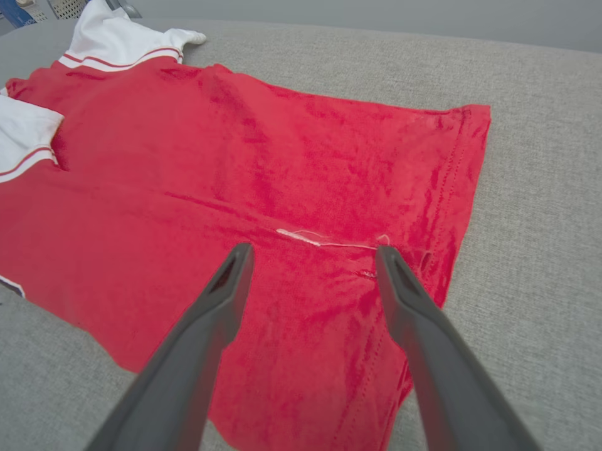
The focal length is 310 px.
In three-dimensional space, how far apart are the spot at 69,247 and the spot at 276,413? (in cm) Use a full sentence.
A straight line from the spot at 69,247 to the spot at 276,413 would be 17.4 cm long.
In three-dimensional space, how far apart are the spot at 88,379 and the spot at 550,69? (in cm) Use a full sentence.
A straight line from the spot at 88,379 to the spot at 550,69 would be 38.2 cm long.
In three-dimensional space, how far apart are the spot at 377,41 and the spot at 426,31? (in cm) Use a full sentence.
A straight line from the spot at 377,41 to the spot at 426,31 would be 22.6 cm long.
